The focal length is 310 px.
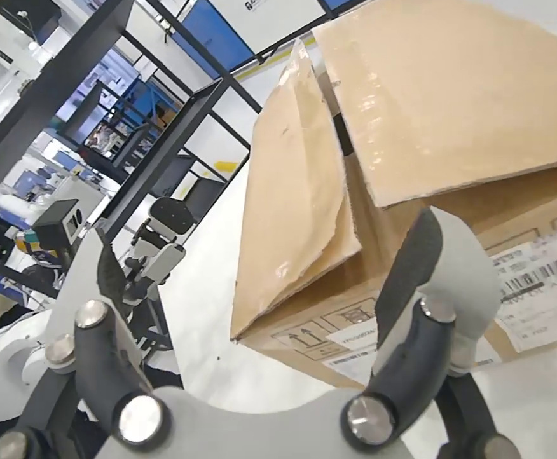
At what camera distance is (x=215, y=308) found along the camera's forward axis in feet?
1.76

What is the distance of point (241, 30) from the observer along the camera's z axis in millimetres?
3076

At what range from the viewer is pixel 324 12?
7.981 ft

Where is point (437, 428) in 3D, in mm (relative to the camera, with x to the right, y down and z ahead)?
(122, 155, 250)

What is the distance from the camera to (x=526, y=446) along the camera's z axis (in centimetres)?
20.7

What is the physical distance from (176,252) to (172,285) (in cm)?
41.1

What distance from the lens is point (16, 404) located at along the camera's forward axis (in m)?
0.39

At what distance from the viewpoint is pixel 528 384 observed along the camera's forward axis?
0.22 metres

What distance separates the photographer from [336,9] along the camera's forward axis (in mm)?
2366

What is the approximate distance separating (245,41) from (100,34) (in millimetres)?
2921

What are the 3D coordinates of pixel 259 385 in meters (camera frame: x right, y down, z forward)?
(-0.024, 0.189, 0.389)

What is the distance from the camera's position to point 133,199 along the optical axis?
77.4 cm

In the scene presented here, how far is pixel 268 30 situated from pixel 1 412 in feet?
11.09

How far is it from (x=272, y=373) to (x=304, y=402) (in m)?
0.06

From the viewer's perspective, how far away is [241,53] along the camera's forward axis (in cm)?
336.0

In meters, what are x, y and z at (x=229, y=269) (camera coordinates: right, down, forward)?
(-0.093, 0.079, 0.574)

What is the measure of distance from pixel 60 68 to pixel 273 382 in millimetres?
818
